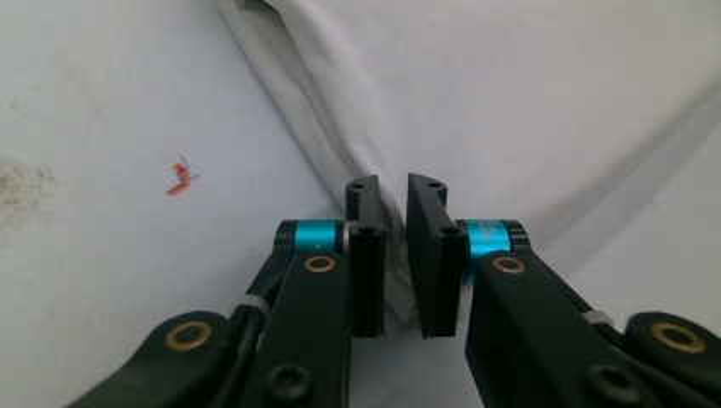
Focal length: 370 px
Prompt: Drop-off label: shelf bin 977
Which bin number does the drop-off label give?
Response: Bin 977

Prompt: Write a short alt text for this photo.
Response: A black robot gripper with blue fittings reaches for the corner of a folded piece of pale fabric on a white surface.

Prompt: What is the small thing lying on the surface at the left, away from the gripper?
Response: It is a small orange-red mark or scrap with a bit of blue around it.

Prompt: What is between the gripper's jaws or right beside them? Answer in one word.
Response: Cloth

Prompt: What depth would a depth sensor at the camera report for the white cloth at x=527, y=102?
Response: Looking through the camera, the white cloth at x=527, y=102 is about 15 centimetres away.

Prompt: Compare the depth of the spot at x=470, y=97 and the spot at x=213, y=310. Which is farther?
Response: Of the spot at x=470, y=97 and the spot at x=213, y=310, the one sitting further away is the spot at x=470, y=97.

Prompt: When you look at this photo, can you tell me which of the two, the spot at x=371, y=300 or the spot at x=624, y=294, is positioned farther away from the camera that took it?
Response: Of the pair the spot at x=371, y=300 and the spot at x=624, y=294, the one farther out is the spot at x=624, y=294.

